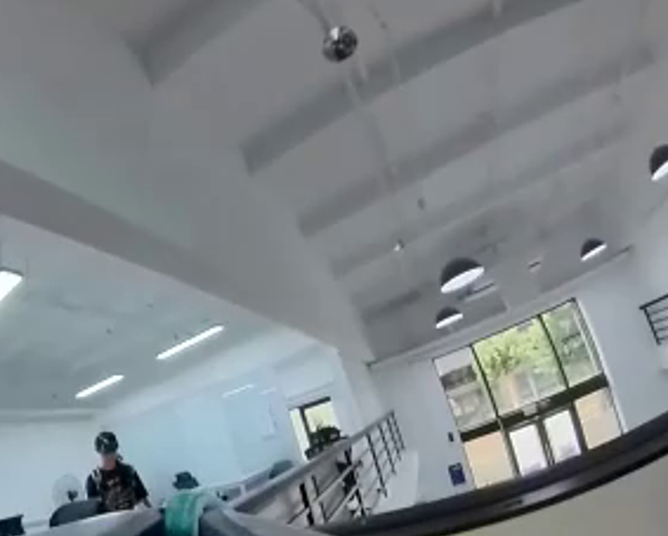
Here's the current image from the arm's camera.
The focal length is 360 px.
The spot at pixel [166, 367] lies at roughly 5.742 m from the camera.
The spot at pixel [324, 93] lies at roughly 3.228 m from the camera.
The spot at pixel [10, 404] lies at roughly 3.815 m from the camera.
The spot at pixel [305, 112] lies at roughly 3.312 m from the camera.
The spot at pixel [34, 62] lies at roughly 1.085 m from the camera.
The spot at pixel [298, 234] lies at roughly 4.654 m from the camera.
